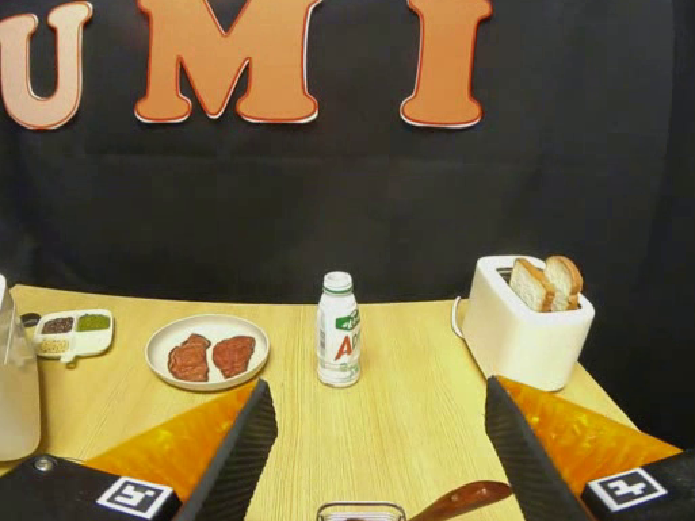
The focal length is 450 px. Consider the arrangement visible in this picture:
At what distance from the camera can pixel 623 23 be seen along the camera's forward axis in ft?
2.180

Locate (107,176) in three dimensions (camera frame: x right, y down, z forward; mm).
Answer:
(-506, -179, 797)

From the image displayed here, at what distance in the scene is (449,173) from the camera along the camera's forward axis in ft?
2.678

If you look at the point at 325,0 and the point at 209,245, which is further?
the point at 209,245

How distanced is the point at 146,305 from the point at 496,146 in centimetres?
79.1

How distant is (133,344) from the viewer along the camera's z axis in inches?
26.29

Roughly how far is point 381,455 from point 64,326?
59.9cm

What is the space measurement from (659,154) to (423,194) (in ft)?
1.953

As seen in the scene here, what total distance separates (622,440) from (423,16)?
2.643ft

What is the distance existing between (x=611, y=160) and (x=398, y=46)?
546 millimetres

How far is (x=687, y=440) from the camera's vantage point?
637 mm

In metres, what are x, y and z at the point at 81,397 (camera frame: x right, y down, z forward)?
(-0.382, 0.241, 0.517)

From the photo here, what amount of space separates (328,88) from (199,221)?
39.4 centimetres

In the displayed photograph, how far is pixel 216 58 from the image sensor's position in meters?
0.688

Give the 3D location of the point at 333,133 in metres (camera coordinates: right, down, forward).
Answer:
(-0.027, -0.265, 0.769)

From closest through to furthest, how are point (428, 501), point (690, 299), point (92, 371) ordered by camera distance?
point (428, 501), point (92, 371), point (690, 299)

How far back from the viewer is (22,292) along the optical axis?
2.618 ft

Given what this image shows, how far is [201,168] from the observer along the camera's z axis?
79.4cm

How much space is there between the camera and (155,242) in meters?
0.870

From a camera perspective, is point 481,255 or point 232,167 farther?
point 481,255

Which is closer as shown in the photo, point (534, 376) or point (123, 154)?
point (534, 376)

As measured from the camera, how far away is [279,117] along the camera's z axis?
74.6 cm

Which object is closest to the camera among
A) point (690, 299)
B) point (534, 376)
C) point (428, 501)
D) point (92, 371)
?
point (428, 501)
